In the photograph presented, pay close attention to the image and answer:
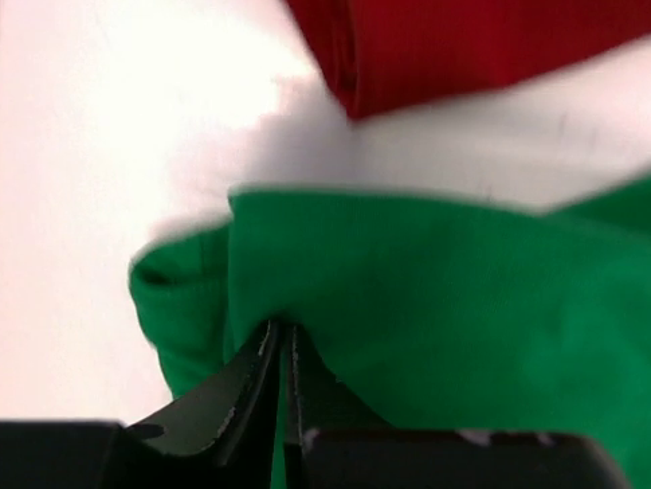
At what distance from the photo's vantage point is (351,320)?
0.144m

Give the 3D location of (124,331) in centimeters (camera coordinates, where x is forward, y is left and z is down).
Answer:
(17.4, 6.8, 2.9)

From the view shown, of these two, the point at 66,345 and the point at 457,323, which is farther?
the point at 66,345

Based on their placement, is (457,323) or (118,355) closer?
(457,323)

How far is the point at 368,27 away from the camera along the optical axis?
0.127 metres

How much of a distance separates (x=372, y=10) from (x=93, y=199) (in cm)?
10.2

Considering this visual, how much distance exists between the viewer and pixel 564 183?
166mm

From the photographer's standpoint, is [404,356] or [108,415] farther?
[108,415]

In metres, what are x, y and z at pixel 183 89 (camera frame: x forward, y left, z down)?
(0.158, 0.043, -0.047)

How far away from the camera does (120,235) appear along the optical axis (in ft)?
0.548

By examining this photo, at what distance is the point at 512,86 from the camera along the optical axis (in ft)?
0.498

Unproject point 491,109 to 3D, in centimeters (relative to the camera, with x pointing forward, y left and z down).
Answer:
(16.1, -5.0, -4.0)

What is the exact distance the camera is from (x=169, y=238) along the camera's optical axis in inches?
6.35

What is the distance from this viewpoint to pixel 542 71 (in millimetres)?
150

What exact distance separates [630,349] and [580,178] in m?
0.054

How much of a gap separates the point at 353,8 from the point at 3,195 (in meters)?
0.123

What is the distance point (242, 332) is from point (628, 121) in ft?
0.429

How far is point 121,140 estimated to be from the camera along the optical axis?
0.528 ft

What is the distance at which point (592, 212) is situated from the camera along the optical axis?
0.527ft

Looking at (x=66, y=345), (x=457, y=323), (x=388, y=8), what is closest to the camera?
(x=388, y=8)

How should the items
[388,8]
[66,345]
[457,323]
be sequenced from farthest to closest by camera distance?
1. [66,345]
2. [457,323]
3. [388,8]

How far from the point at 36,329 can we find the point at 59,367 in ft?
0.050

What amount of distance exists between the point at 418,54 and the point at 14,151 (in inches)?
4.94
